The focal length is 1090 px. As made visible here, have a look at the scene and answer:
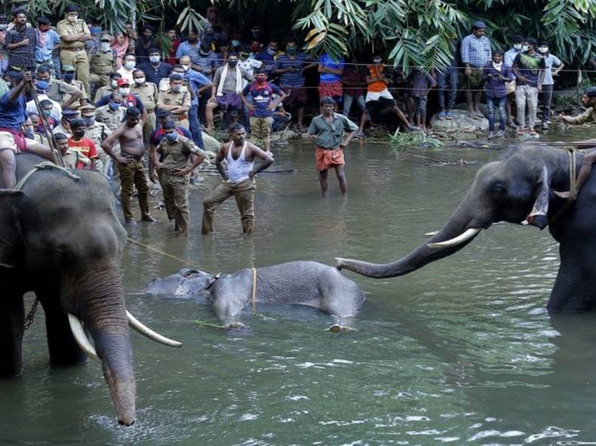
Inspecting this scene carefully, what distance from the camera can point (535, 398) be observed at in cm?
713

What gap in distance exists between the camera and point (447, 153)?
18.3m

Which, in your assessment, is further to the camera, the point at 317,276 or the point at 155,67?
the point at 155,67

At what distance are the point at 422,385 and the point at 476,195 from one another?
6.69ft

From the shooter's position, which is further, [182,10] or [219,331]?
[182,10]

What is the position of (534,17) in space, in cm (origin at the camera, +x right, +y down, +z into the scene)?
(460, -400, 2130)

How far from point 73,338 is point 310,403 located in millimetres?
1740

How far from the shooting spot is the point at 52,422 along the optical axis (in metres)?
6.72

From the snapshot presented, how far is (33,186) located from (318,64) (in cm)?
1417

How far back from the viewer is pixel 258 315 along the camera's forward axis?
896 centimetres

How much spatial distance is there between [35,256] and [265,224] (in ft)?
21.0

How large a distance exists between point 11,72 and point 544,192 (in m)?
9.29

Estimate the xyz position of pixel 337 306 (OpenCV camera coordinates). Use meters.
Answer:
(0.32, 0.68, 8.91)

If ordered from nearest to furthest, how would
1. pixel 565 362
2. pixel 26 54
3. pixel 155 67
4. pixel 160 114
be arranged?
pixel 565 362, pixel 160 114, pixel 26 54, pixel 155 67

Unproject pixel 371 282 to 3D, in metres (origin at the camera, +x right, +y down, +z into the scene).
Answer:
(0.68, 0.55, 10.10)

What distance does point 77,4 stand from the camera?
1898 centimetres

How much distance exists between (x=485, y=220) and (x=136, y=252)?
13.9 feet

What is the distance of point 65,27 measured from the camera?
57.0ft

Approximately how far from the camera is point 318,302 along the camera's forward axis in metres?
9.07

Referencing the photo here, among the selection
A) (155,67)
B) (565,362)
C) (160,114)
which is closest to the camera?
(565,362)

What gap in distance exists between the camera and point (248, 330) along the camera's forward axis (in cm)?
858

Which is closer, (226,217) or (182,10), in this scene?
(226,217)

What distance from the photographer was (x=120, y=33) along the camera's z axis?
18727mm
